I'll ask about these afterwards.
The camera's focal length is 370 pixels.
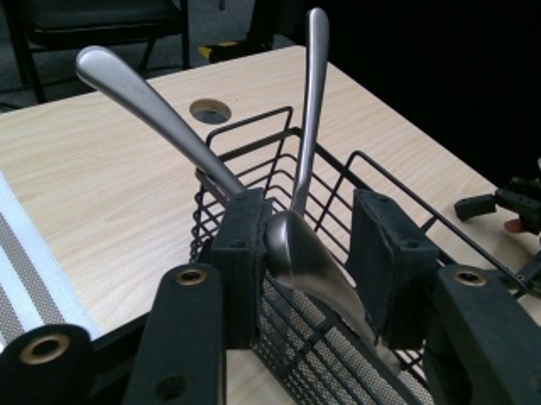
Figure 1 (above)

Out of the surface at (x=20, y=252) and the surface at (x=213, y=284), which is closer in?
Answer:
The surface at (x=213, y=284) is the nearer one.
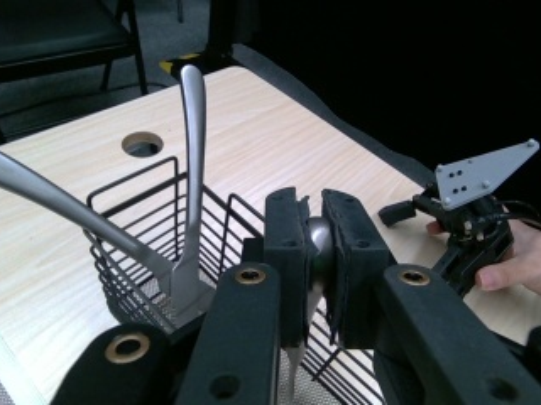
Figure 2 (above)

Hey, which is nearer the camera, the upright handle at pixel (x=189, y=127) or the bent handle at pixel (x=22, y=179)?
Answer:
That's the bent handle.
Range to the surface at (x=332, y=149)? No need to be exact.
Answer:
It's about 20 inches away.
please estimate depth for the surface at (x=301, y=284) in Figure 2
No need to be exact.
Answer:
About 3 inches.
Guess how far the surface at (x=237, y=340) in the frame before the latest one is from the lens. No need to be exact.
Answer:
Approximately 3 inches.
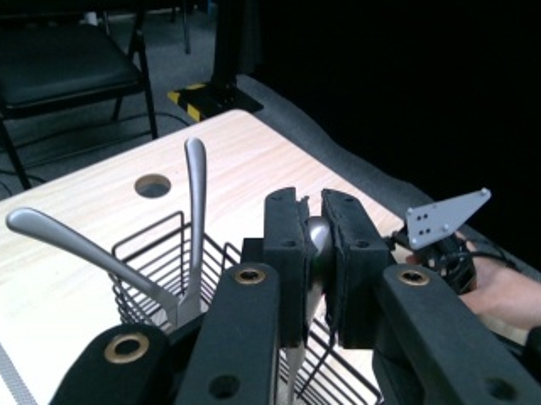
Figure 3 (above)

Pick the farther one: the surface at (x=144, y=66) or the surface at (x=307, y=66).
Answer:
That would be the surface at (x=307, y=66).
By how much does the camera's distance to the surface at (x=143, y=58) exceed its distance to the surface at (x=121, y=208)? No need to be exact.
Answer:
26 inches, approximately.
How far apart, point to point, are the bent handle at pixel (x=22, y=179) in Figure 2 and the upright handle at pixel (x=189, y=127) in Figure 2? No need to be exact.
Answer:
The distance is about 4 inches.
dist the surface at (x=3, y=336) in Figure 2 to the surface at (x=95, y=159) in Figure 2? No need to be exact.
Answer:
Approximately 8 inches.
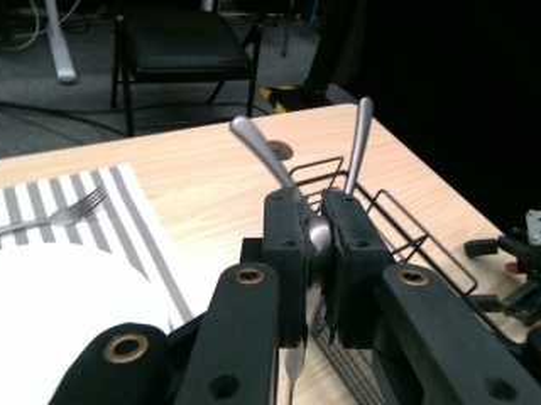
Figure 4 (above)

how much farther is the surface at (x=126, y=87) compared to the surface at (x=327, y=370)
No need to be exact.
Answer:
The gap is 31 inches.
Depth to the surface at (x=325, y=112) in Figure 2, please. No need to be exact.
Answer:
Its depth is about 60 inches.
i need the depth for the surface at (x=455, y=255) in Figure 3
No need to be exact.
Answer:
The camera is 14 inches from the surface at (x=455, y=255) in Figure 3.
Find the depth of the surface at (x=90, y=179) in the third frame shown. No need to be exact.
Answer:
20 inches from the camera.
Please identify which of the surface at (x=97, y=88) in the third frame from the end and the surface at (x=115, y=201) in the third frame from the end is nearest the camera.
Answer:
That's the surface at (x=115, y=201) in the third frame from the end.
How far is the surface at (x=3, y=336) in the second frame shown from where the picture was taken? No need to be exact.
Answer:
Depth: 11 inches.
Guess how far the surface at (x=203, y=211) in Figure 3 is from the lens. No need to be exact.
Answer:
That's 12 inches.
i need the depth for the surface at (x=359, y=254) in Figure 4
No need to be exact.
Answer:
Close to 3 inches.
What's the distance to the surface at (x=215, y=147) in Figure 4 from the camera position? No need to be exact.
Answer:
The surface at (x=215, y=147) in Figure 4 sits about 21 inches away.
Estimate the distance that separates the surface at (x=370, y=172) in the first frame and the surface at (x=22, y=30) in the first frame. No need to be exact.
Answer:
I get 37 inches.
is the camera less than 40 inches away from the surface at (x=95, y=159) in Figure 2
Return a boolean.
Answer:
True
